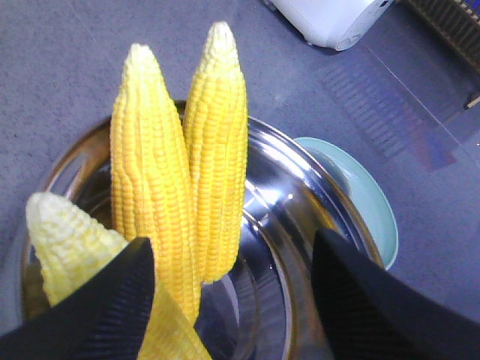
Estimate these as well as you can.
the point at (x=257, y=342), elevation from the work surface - 6.4 centimeters
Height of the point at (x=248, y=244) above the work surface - 5.2 centimeters
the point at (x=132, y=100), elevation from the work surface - 16.7 centimeters
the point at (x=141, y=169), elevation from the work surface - 14.7 centimeters
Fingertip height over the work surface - 22.1 centimeters
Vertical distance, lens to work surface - 32.0 centimeters
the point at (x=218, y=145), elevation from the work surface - 15.2 centimeters
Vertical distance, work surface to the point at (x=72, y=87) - 0.0 centimeters
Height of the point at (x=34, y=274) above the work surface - 13.7 centimeters
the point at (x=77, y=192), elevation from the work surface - 12.8 centimeters
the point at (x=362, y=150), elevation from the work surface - 0.0 centimeters
